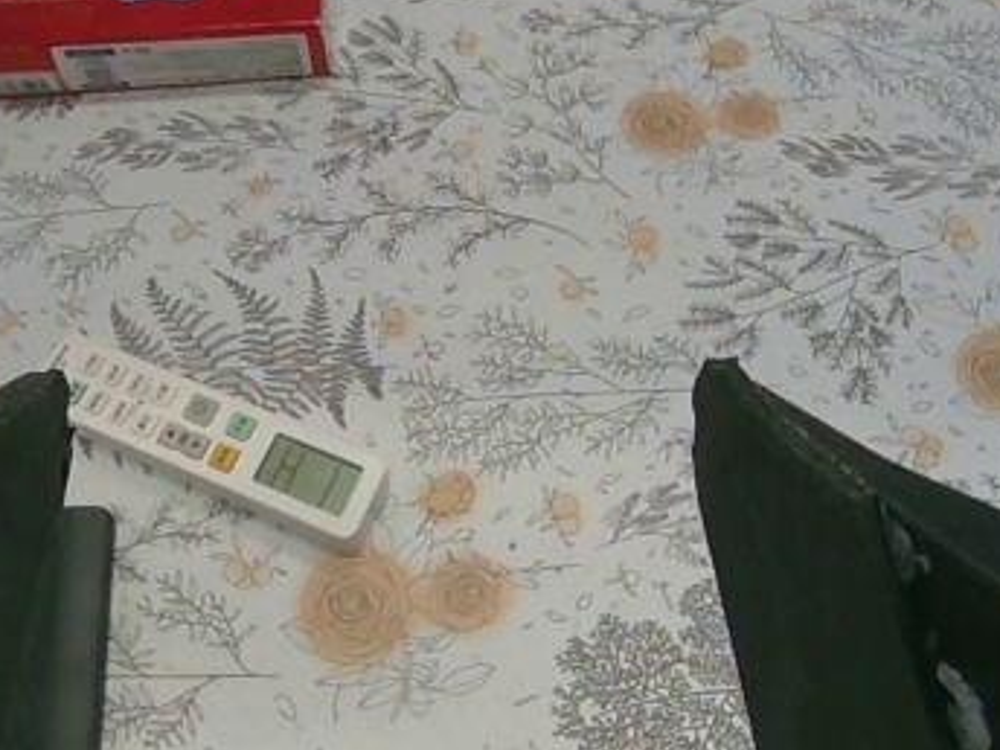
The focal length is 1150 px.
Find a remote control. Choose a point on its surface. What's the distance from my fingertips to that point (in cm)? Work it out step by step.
Where the fingertips would meet: at (380, 401), depth ≈ 14.9 cm
Remote control: at (245, 452), depth ≈ 44.3 cm
Forward = object depth − fingertip depth = 44.3 − 14.9 = 29.4 cm
Right of the fingertips ≈ -5.5 cm
Down from the fingertips ≈ 5.7 cm
Total distance = √(forward² + right² + down²) = √(29.4² + (-5.5)² + 5.7²) = 30.4 cm
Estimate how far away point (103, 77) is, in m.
0.55
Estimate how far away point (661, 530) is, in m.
0.44
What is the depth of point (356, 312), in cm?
49.5
